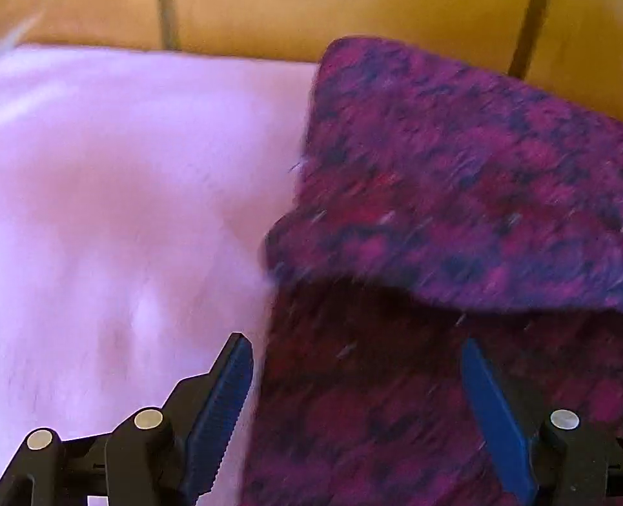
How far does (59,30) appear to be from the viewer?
39.1 centimetres

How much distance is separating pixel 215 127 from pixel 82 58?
0.278 metres

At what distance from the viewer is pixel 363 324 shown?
148mm

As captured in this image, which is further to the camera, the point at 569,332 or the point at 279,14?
the point at 279,14

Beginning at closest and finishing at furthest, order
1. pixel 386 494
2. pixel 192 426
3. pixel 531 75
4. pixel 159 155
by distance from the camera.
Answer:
pixel 192 426, pixel 386 494, pixel 159 155, pixel 531 75

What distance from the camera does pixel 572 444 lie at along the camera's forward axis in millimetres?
58

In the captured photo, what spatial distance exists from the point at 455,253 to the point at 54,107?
0.385 metres

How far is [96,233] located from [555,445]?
22.7 centimetres

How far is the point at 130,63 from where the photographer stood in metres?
0.361

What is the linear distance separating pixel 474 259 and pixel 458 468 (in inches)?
2.85

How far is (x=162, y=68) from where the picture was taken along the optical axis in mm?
346

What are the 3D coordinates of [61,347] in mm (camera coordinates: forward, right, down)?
(158, -121, 46)

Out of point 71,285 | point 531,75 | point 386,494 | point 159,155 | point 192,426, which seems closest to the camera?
point 192,426

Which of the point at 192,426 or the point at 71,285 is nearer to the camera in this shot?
the point at 192,426

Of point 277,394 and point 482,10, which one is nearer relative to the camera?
point 277,394

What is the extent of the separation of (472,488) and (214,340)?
0.380 ft

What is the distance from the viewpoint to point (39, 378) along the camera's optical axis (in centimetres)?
14.7

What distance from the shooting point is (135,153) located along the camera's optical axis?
250mm

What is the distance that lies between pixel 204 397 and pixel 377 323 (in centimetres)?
8.0

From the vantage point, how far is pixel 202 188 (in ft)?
0.731

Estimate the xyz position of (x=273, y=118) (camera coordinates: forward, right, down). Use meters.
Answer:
(0.274, -0.029, -0.097)

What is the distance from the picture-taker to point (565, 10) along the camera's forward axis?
27.7 centimetres

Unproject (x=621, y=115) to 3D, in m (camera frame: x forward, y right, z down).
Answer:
(0.334, 0.356, -0.158)
